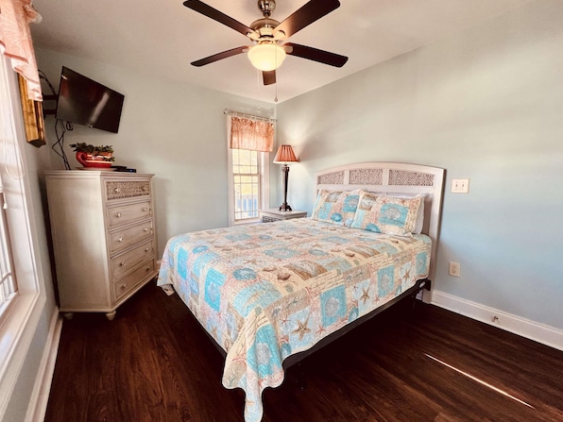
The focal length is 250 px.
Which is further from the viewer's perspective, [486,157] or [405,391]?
[486,157]

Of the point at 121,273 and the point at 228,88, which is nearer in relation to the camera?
the point at 121,273

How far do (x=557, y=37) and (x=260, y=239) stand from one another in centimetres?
255

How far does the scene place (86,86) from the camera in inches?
93.2

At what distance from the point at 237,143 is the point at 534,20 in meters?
3.13

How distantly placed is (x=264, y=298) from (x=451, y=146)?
2.23m

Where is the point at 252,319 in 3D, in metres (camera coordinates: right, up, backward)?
(-0.13, -0.48, -1.08)

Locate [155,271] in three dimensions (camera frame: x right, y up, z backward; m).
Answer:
(-1.53, -0.73, -2.95)

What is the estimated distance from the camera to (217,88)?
11.2 ft

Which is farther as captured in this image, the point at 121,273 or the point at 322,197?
the point at 322,197

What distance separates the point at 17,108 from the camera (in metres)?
1.52

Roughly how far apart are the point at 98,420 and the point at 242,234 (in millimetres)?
1418

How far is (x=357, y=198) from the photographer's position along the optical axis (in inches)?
107

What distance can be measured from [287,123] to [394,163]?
1.99 m

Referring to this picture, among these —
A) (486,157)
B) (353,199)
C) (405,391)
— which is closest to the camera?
(405,391)

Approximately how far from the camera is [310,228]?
8.25 ft

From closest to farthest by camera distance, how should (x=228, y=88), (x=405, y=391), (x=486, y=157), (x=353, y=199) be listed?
(x=405, y=391), (x=486, y=157), (x=353, y=199), (x=228, y=88)

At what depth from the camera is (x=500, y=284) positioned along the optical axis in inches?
82.8

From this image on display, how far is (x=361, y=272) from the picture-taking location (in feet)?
5.26

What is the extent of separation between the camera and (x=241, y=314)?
113 centimetres

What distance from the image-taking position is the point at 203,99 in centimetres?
340

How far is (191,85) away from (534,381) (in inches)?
166

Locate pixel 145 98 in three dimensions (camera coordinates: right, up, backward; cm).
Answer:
(-164, 135, -294)
